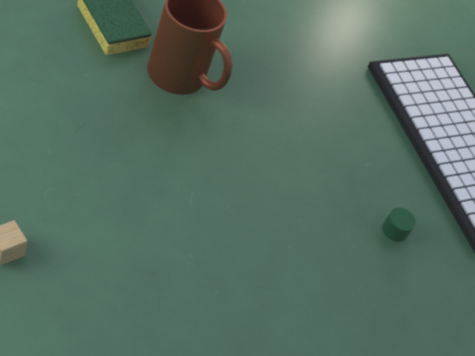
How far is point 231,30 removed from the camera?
122.0 cm

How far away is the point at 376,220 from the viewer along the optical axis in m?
1.09

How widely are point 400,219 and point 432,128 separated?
0.17 meters

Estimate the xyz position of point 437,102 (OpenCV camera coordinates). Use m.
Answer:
(0.262, -0.099, 1.221)

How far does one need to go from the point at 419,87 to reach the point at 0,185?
0.56 metres

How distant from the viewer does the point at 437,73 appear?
1.25 m

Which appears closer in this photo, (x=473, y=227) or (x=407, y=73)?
(x=473, y=227)

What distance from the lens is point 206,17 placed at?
1.11 m

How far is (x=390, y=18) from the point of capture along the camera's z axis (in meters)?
1.32

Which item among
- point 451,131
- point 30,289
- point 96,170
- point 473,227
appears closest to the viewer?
point 30,289

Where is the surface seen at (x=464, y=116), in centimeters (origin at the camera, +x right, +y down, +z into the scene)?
(29.7, -8.1, 121.5)

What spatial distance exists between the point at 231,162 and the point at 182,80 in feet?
0.38

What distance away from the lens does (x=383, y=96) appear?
122.2cm

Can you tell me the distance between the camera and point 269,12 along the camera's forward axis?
4.140 feet

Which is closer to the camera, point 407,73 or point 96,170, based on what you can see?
point 96,170

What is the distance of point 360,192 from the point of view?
1.11 metres

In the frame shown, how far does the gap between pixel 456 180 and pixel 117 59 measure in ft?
1.44
